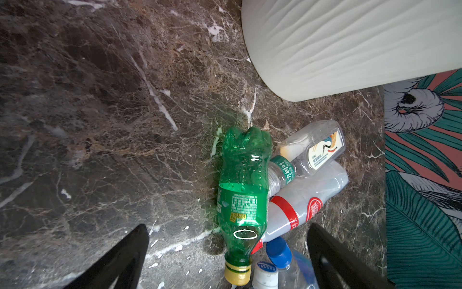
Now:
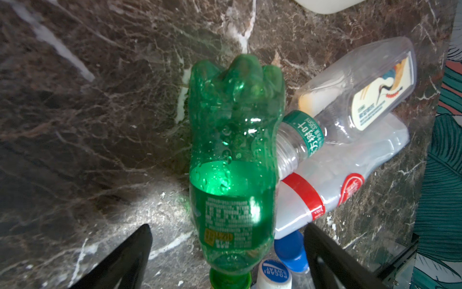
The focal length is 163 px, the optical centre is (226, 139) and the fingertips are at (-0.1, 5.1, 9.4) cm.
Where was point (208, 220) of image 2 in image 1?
[233, 207]
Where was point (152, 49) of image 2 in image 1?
[204, 117]
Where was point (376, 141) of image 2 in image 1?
[328, 178]
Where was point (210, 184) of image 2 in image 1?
[235, 187]
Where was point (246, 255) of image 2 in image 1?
[252, 230]
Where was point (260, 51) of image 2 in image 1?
[257, 120]
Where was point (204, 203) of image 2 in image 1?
[231, 197]
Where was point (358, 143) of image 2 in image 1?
[316, 178]
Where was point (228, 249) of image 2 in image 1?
[243, 224]
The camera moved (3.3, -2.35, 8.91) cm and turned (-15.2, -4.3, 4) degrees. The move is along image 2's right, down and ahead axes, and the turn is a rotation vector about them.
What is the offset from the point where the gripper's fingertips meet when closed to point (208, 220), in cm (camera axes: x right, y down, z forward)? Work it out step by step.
Match in image 1: (233, 207)
Lens distortion: small
With the camera's turn undone = (233, 207) rotated by (15.2, 4.3, -4) degrees = (247, 160)
Shift in y = 160 - 220 = -60 px
Pixels from centre = 160 - 139 = 21 px
Depth = (focal length · move down - pixels from centre · move ahead) / shift = (163 · (-2.35) - 21 · 8.91) / (-60) = (-383.05 - 187.11) / (-60) = -570.16 / (-60) = 9.5 cm
Right of the camera ≈ -1.0 cm
Down from the camera ≈ 4.4 cm
Offset = (right, down, depth) - fingertips = (-1.0, 4.4, 9.5) - (-0.1, 5.1, 9.4) = (-0.9, -0.7, 0.1) cm
Between the fingers? yes
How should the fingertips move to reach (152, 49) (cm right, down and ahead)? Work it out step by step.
Match in image 1: (204, 117)
Lens distortion: small
With the camera's turn undone = (204, 117) rotated by (15.2, 4.3, -4) degrees = (212, 72)
Shift in x = 212 - 152 = 60 px
Pixels from centre = 212 - 226 = -14 px
Depth = (focal length · move right - pixels from centre · move ahead) / shift = (163 · 3.3 - (-14) · 8.91) / 60 = (537.9 - (-124.74)) / 60 = 662.64 / 60 = 11.0 cm
Right of the camera ≈ -5.0 cm
Down from the camera ≈ -5.6 cm
Offset = (right, down, depth) - fingertips = (-5.0, -5.6, 11.0) - (-0.1, 5.1, 9.4) = (-4.9, -10.7, 1.6) cm
Between the fingers? no
